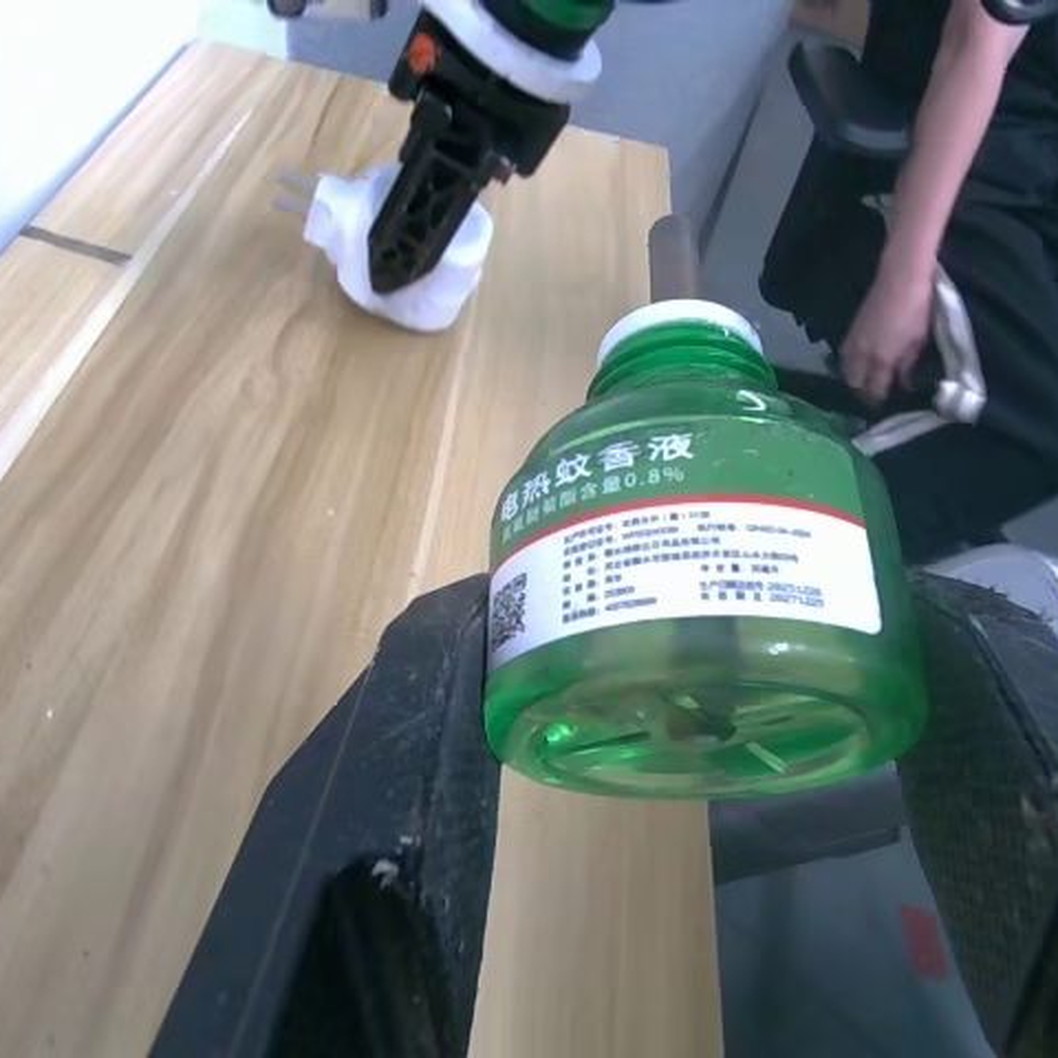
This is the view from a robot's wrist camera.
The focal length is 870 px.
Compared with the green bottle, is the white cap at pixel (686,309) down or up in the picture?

up

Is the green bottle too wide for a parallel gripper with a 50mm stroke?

nope

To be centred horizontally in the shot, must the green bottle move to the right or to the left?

left

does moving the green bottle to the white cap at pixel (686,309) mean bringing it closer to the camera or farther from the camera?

farther

